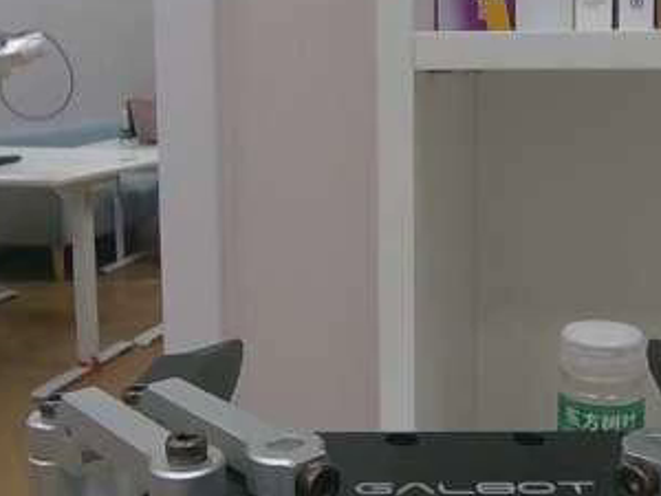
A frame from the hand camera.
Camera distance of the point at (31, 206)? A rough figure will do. Somewhere near 167 in.
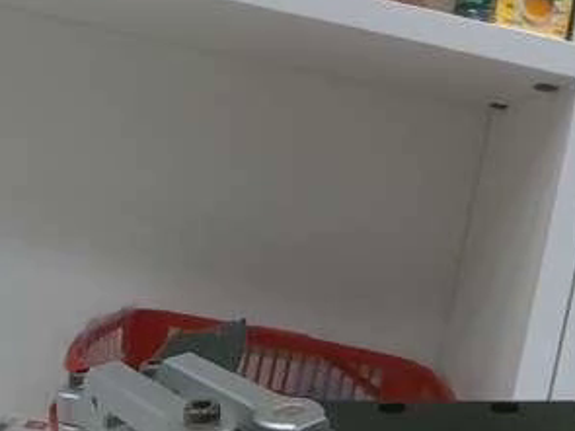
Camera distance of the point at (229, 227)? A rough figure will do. Somewhere near 25 in.
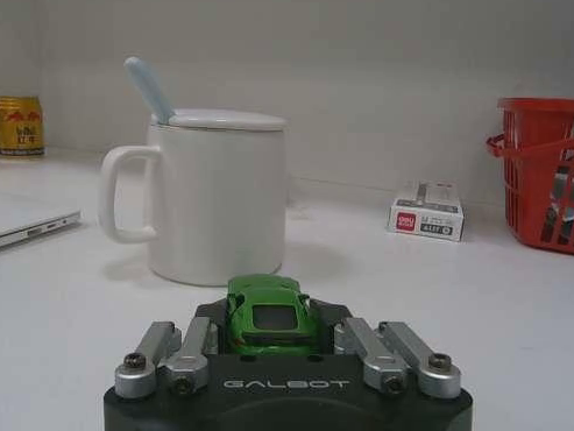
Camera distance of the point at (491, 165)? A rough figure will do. Somewhere near 21 in.
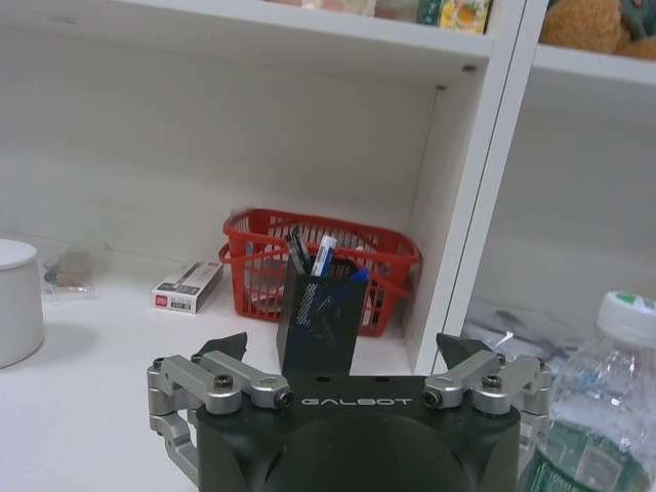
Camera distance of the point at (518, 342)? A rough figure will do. Somewhere near 17 in.
